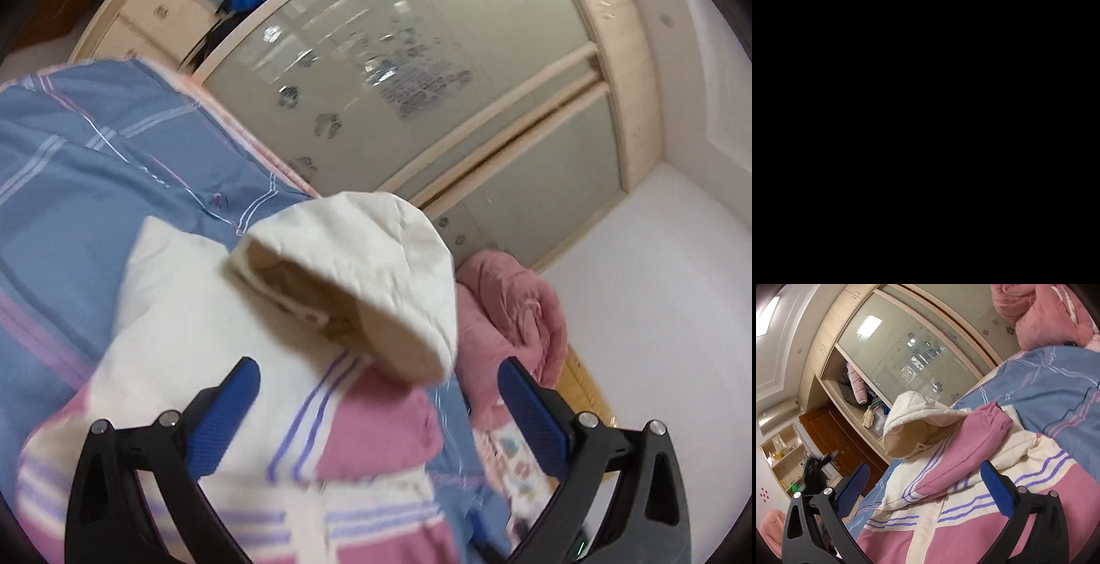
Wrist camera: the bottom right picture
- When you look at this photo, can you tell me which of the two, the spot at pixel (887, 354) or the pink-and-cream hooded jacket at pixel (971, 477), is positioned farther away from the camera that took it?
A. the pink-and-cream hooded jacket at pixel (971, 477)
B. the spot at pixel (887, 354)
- B.
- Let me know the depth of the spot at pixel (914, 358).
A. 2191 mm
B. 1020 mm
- B.
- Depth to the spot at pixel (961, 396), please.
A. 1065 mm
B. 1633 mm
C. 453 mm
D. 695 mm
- A.
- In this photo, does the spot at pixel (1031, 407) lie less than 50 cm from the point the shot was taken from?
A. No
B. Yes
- B.
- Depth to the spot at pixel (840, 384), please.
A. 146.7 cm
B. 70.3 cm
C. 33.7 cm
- A.
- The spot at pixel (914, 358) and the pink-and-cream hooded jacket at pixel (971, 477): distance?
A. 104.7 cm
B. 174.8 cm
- A.
